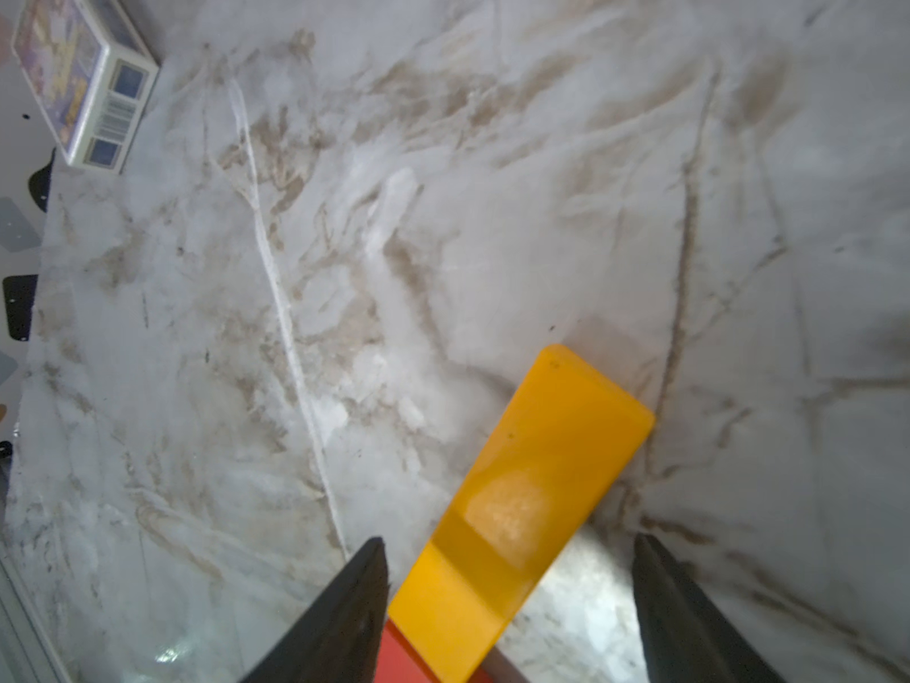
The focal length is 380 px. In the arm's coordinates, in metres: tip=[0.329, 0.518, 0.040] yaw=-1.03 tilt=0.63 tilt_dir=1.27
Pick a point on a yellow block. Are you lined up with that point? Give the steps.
Yellow block: pixel (571, 430)
Spot straight below the gripper: (514, 557)
Gap right in the picture ~ 0.016 m
Gap up in the picture ~ 0.032 m
Picture right, in the arm's axes = (cos(yaw), sin(yaw)) = (cos(-1.03), sin(-1.03)) = (0.515, -0.857)
Picture up, in the arm's axes = (-sin(yaw), cos(yaw)) = (0.857, 0.515)
Move = gap right * picture right + gap up * picture up = 0.016 * (0.515, -0.857) + 0.032 * (0.857, 0.515) = (0.036, 0.003) m
Target = tip + move = (0.329, 0.518) + (0.036, 0.003) = (0.365, 0.521) m
Length of the move = sqrt(0.036**2 + 0.003**2) = 0.036 m
Lined up (within 0.02 m)? 0.036 >= 0.02, so no
